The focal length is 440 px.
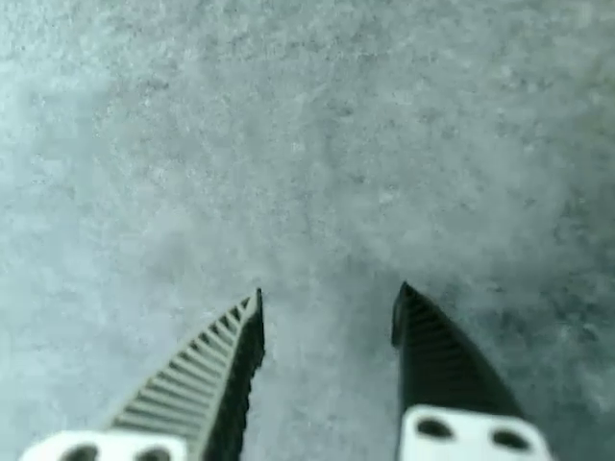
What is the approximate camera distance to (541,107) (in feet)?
0.480

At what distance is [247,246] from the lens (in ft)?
0.528

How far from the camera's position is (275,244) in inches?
6.23

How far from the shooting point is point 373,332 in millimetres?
141

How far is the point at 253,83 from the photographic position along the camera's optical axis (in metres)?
0.179

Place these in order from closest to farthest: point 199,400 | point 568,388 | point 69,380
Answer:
1. point 199,400
2. point 568,388
3. point 69,380

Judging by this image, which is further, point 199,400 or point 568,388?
point 568,388

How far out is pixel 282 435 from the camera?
14.1 centimetres

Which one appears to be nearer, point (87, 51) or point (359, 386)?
point (359, 386)

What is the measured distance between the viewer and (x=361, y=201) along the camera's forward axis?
15.4cm

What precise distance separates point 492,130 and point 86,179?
163 millimetres

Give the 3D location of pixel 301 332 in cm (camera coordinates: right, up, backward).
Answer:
(0.1, -3.6, -14.7)

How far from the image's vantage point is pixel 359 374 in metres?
0.139

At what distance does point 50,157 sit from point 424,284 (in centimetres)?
17.0

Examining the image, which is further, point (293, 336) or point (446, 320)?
point (293, 336)

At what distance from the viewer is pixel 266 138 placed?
0.171 metres

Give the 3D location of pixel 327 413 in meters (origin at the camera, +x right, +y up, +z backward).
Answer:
(0.009, -0.059, -0.139)

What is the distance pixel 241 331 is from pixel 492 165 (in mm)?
99

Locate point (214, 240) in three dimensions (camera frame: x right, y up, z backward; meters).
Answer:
(-0.031, -0.006, -0.165)

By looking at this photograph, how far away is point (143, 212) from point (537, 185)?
144mm

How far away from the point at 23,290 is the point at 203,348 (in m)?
0.132

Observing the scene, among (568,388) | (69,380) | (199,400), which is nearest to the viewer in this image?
(199,400)

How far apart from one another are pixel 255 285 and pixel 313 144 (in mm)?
57
